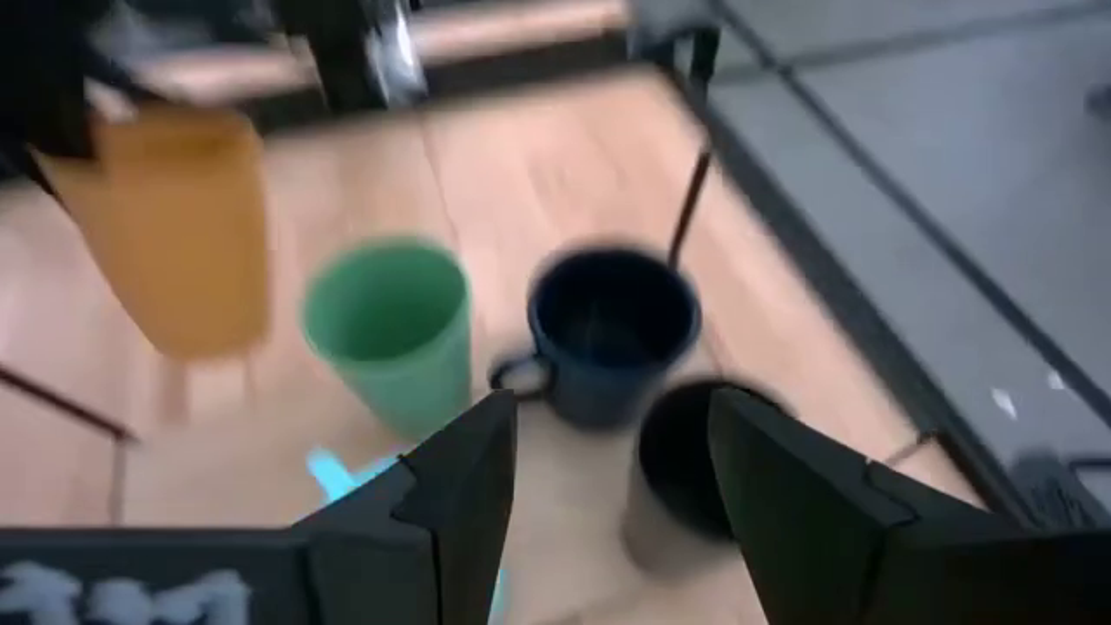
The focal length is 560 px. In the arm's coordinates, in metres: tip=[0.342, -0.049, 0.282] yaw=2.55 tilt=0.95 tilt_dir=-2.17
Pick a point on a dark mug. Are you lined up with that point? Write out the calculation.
Dark mug: pixel (606, 330)
Where the gripper would land, going straight down: (573, 595)
Offset right in the image: about 0.026 m
Offset up in the image: about 0.174 m
Image right, in the arm's axes = (cos(yaw), sin(yaw)) = (cos(2.55), sin(2.55)) = (-0.830, 0.558)
Image up, in the arm's axes = (-sin(yaw), cos(yaw)) = (-0.558, -0.830)
Move = offset right * image right + offset up * image up = 0.026 * (-0.830, 0.558) + 0.174 * (-0.558, -0.830) = (-0.119, -0.130) m
Target = tip + move = (0.342, -0.049) + (-0.119, -0.130) = (0.223, -0.179) m
Length of the move = sqrt((-0.119)^2 + (-0.130)^2) = 0.176 m
Lined up (within 0.02 m)? 0.176 >= 0.02, so no
